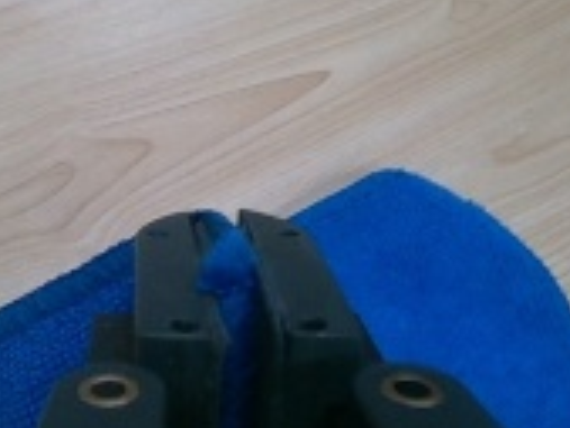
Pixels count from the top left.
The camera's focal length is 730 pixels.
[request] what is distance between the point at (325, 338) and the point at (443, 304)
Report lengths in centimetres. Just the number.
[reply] 13.0
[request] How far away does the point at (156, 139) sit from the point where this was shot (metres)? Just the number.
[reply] 0.222
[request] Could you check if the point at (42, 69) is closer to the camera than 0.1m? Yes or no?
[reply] No
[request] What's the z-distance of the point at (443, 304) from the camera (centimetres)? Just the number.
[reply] 20.2
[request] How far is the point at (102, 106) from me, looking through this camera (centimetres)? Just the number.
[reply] 22.1
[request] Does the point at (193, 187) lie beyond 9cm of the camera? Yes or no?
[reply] Yes
